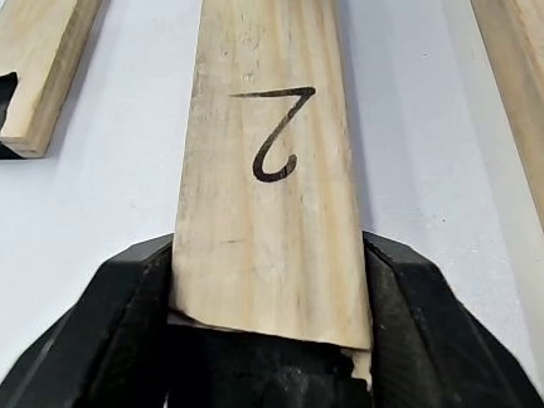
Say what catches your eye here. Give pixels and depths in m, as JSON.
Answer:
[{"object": "leg", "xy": [268, 132], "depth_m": 0.097}]

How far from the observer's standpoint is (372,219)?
4.18 inches

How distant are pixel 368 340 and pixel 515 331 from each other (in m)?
0.05

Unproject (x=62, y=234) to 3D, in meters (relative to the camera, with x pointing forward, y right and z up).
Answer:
(0.110, -0.060, -0.009)

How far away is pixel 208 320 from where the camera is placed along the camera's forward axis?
0.07 metres

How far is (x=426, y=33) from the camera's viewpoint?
0.14 metres

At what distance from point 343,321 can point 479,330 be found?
0.076 feet

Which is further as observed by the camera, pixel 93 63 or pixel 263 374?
pixel 93 63

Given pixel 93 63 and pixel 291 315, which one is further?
pixel 93 63

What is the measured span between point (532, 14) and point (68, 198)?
0.15 metres

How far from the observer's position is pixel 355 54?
0.13 m

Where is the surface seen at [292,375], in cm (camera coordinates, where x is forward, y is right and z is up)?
(7.1, 0.4, -3.2)

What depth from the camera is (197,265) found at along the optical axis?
81 mm

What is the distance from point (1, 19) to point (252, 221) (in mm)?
121

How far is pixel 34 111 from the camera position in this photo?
0.382 ft

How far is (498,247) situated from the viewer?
101 millimetres

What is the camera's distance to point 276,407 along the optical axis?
69 millimetres

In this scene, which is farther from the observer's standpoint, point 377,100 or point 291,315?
point 377,100
